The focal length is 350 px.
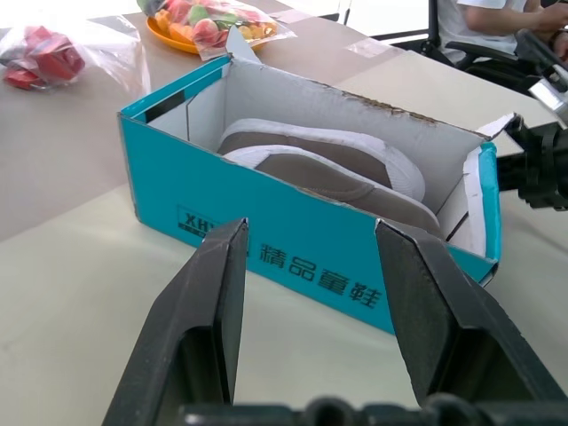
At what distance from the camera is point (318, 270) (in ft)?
0.698

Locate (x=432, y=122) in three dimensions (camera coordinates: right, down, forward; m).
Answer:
(0.114, -0.070, 0.261)

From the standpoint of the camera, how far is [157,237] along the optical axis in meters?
0.255

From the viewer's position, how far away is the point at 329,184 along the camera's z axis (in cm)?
22.8

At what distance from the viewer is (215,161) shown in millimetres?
192

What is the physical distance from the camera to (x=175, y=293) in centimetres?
6.7

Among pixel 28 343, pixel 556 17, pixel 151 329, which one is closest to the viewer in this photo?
pixel 151 329

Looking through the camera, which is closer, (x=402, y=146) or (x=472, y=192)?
(x=472, y=192)

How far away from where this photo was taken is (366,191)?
22.5 cm

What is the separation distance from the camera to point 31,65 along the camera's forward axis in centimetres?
35.6

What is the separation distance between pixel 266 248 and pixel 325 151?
8.5 centimetres

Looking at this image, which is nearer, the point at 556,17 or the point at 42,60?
the point at 42,60

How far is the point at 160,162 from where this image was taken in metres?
0.210

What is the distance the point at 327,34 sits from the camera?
0.697m

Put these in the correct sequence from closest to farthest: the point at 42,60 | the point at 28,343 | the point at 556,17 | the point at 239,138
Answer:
1. the point at 28,343
2. the point at 239,138
3. the point at 42,60
4. the point at 556,17

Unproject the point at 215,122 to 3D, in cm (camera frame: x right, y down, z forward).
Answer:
(-5.6, -7.7, 29.5)

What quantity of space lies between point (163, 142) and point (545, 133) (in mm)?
284

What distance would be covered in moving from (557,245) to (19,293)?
430 millimetres

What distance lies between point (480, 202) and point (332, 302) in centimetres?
10.8

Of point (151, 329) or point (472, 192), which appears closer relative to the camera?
point (151, 329)

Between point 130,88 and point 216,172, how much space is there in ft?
0.769

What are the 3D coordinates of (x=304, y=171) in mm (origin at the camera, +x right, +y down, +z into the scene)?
(15, -28, 229)

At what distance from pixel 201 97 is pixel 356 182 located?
13.4cm
